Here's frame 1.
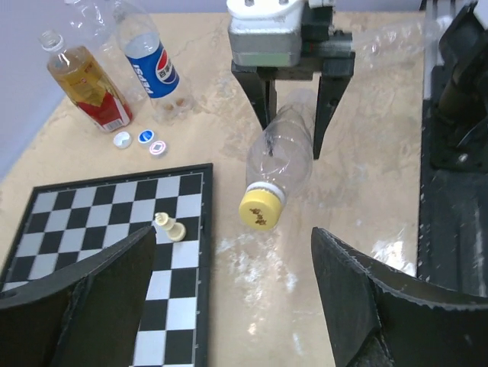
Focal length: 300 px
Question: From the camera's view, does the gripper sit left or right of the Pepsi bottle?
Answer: right

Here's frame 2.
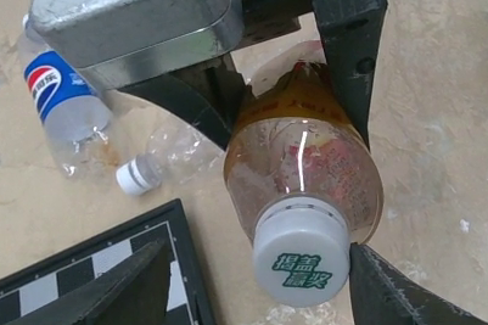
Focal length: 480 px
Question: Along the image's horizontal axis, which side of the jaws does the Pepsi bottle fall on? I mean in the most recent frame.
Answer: left

